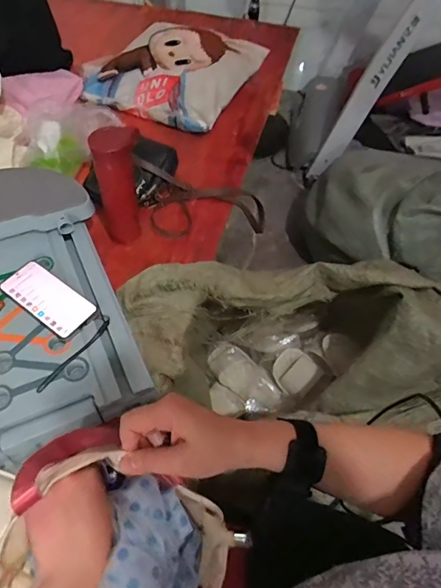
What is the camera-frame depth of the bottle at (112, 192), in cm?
78.0
